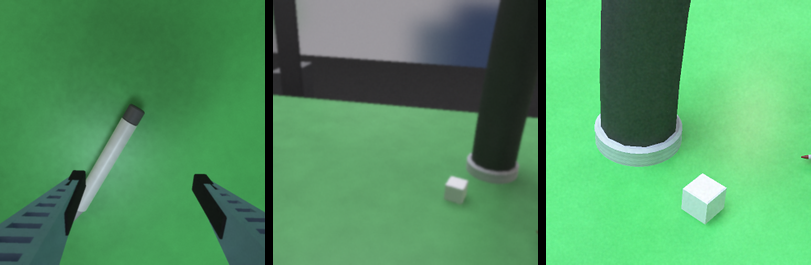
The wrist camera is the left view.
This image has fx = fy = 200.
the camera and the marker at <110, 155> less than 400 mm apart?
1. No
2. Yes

2. Yes

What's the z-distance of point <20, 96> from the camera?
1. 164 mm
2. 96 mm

1. 164 mm

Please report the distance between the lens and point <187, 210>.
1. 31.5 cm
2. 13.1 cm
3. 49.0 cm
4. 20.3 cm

4. 20.3 cm

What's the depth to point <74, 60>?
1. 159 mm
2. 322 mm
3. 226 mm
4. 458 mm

1. 159 mm

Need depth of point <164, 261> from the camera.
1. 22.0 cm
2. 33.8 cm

1. 22.0 cm

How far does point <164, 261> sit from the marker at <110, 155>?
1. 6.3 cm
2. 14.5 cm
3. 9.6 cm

2. 14.5 cm

